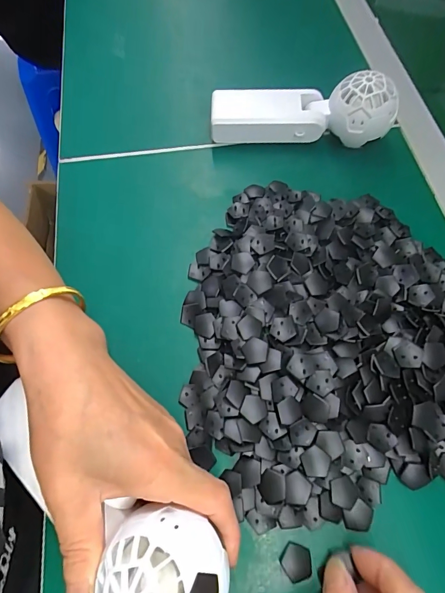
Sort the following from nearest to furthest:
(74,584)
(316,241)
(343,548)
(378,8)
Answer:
1. (74,584)
2. (343,548)
3. (316,241)
4. (378,8)

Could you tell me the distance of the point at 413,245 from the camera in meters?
0.302

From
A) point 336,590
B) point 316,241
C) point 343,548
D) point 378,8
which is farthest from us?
point 378,8

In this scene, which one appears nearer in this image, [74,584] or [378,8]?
[74,584]

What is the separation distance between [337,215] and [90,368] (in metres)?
0.241

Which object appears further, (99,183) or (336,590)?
(99,183)

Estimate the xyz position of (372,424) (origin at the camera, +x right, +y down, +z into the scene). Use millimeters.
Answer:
(101, 86, 242)

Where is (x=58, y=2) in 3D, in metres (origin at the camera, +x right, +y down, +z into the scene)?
(-0.305, -0.547, 0.666)

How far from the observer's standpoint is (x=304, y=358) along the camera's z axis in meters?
0.250

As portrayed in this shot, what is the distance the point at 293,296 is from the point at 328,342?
0.044m

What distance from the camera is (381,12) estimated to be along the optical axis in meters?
0.570

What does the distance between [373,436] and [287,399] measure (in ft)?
0.201

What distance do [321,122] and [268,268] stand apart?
0.163 meters

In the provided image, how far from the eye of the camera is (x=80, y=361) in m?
0.193

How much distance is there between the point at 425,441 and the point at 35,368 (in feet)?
0.791

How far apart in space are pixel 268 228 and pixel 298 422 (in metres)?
0.154

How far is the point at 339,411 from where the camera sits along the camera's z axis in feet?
0.779

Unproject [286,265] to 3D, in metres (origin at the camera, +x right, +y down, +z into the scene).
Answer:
(0.051, -0.025, 0.285)

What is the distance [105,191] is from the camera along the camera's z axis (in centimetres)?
35.2

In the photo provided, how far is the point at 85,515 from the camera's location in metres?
0.172

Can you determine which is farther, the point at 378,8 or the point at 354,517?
the point at 378,8

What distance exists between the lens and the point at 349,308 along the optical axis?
0.914 ft

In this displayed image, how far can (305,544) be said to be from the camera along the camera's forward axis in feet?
0.723
